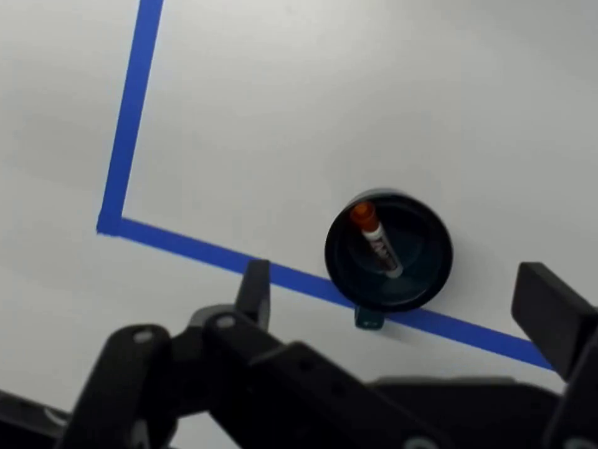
The camera is separated from the spot at column 136, row 269 by 50.9 cm.
Between the dark teal cup located at column 439, row 274 and the white table located at column 252, row 124, the more distant from the lens is the white table.
The depth of the spot at column 116, row 196 is 49.5 cm.
The estimated depth of the spot at column 66, row 77 from the camera is 47.8 cm.
The spot at column 443, row 143 has a depth from the camera of 43.5 cm.
